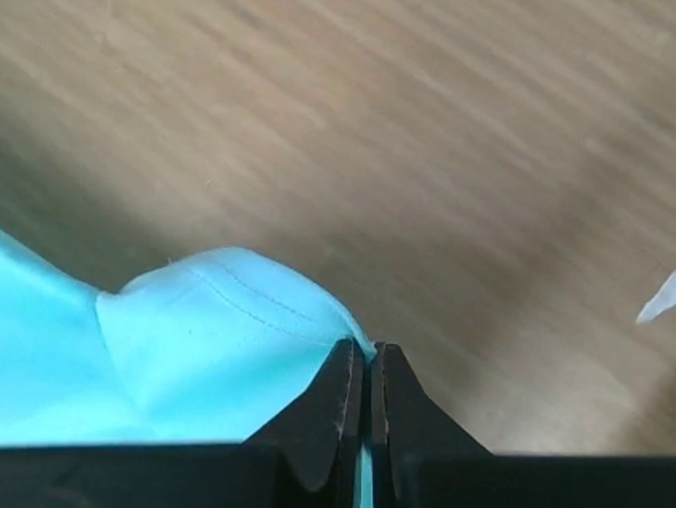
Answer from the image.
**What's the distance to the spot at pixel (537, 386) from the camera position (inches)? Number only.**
10.8

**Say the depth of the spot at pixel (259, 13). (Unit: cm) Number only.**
30.7

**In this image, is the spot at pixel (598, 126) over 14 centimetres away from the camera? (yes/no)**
Yes.

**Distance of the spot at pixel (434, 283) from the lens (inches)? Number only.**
11.3

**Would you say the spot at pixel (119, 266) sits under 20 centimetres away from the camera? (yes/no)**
No.

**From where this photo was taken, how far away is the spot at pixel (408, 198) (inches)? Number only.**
11.4

